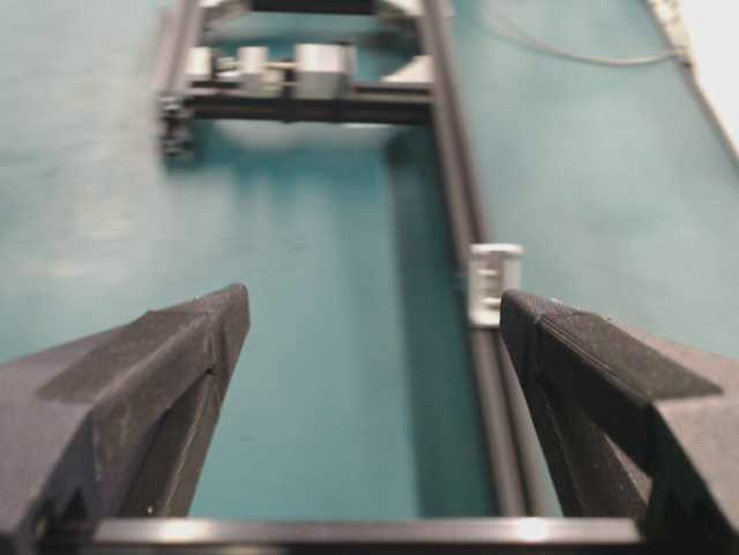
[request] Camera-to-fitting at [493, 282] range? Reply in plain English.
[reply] Its depth is about 349 mm.
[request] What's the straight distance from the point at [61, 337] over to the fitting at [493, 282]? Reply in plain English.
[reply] Roughly 213 mm in a straight line.
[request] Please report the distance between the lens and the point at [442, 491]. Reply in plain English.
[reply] The point at [442, 491] sits about 323 mm away.
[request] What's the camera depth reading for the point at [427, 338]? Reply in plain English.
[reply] The depth is 378 mm.
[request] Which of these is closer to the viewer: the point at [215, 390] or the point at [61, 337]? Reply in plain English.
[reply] The point at [215, 390] is nearer the lens.
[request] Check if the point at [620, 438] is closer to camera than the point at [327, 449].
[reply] yes
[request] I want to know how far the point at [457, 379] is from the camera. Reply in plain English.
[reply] Its depth is about 362 mm.
